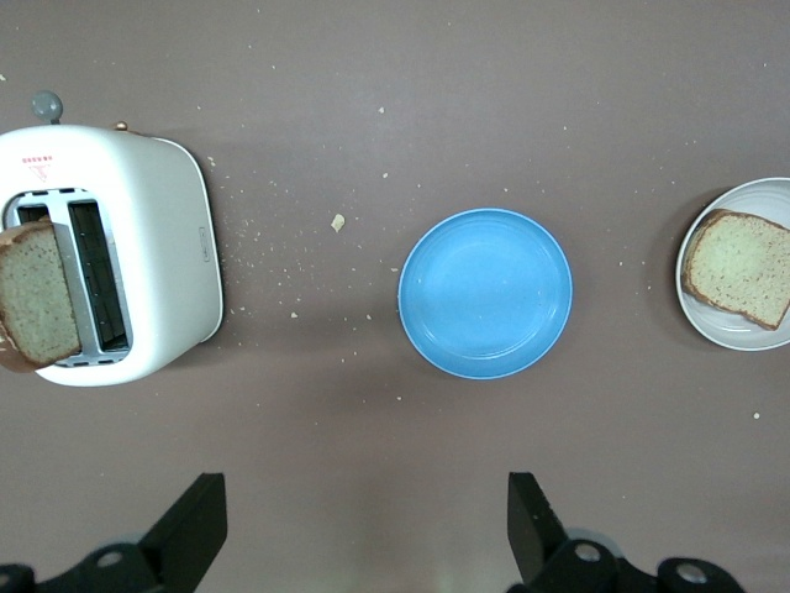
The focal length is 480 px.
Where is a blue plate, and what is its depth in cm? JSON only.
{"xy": [486, 284], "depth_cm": 56.1}
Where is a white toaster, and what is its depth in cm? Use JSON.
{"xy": [121, 194], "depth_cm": 38.7}
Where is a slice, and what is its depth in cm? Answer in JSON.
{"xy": [736, 262], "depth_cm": 54.0}
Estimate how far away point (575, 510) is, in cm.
62.8
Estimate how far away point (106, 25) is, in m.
0.505
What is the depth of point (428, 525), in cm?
63.2
